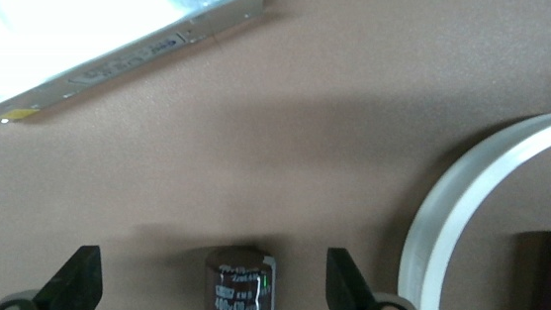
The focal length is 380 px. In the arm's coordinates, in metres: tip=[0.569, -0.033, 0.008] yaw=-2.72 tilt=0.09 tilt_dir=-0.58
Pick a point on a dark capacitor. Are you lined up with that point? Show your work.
Dark capacitor: at (239, 302)
Spot straight below the gripper: (213, 268)
Gap right in the picture ~ 0.012 m
Gap up in the picture ~ -0.008 m
Picture right, in the arm's axes = (cos(yaw), sin(yaw)) = (cos(-2.72), sin(-2.72)) = (-0.912, -0.409)
Picture up, in the arm's axes = (-sin(yaw), cos(yaw)) = (0.409, -0.912)
Move = gap right * picture right + gap up * picture up = 0.012 * (-0.912, -0.409) + (-0.008) * (0.409, -0.912) = (-0.014, 0.002) m
Target = tip + move = (0.569, -0.033) + (-0.014, 0.002) = (0.555, -0.031) m
Distance to move = sqrt((-0.014)**2 + 0.002**2) = 0.014 m
Lined up (within 0.02 m)? 0.014 < 0.02, so yes
